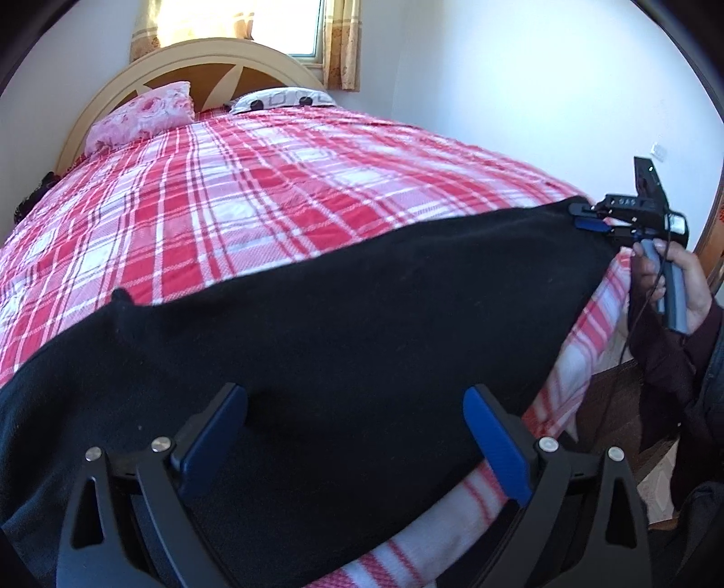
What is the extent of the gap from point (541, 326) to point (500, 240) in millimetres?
85

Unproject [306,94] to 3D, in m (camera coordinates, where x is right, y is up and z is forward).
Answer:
(-0.252, 1.169, 1.148)

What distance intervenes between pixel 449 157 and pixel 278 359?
24.25 inches

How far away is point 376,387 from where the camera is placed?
123 mm

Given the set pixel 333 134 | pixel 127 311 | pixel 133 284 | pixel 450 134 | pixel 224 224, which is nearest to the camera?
pixel 127 311

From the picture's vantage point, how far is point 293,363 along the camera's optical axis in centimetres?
12.5

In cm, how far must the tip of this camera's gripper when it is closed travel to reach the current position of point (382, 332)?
3.1

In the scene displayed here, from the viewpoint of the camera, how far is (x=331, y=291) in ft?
0.517

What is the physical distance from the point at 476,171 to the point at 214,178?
0.399 metres

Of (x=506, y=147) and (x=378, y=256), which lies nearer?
(x=378, y=256)

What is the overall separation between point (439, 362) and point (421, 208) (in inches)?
6.81

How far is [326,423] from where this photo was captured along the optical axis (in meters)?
0.110

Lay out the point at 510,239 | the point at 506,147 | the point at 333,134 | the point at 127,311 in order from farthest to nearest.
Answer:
the point at 506,147 → the point at 333,134 → the point at 510,239 → the point at 127,311

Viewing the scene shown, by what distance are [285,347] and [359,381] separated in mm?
39

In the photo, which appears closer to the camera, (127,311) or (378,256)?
(127,311)

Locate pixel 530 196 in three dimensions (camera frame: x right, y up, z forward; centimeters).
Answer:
(25.7, 16.6, 31.7)

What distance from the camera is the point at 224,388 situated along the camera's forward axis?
9.7 cm

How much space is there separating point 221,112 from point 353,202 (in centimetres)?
139.4

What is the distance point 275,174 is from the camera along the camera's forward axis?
0.339 meters

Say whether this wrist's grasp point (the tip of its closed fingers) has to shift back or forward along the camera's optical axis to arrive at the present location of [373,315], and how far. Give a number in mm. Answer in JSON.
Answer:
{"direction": "forward", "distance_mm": 20}

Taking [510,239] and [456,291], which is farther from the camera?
[510,239]

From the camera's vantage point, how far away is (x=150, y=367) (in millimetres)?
107

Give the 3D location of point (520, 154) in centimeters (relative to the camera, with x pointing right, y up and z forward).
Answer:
(100.9, 93.8, 125.3)

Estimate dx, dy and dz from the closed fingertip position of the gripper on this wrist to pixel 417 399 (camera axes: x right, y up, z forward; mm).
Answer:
(30, -7, -9)

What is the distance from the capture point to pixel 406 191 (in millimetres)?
277

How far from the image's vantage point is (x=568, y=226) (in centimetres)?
25.2

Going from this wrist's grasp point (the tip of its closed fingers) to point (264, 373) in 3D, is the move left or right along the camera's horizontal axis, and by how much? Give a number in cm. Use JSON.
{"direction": "left", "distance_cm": 4.0}
